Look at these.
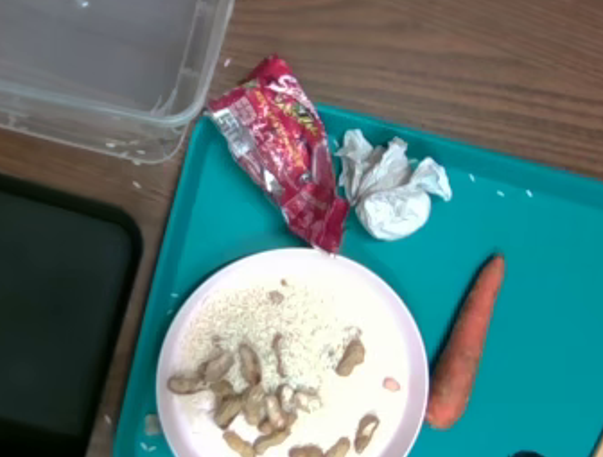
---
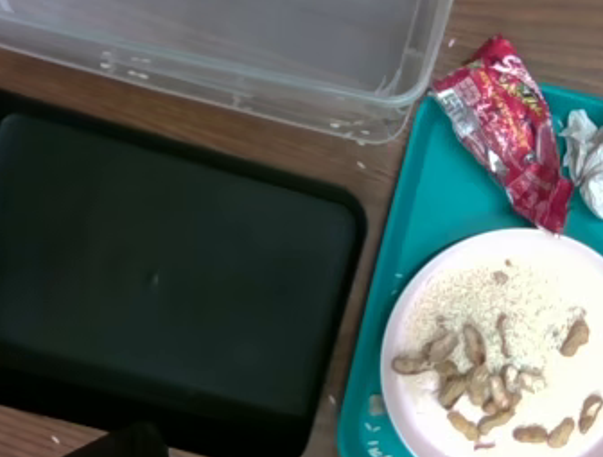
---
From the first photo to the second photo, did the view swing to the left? yes
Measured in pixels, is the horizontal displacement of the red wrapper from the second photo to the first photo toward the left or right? left
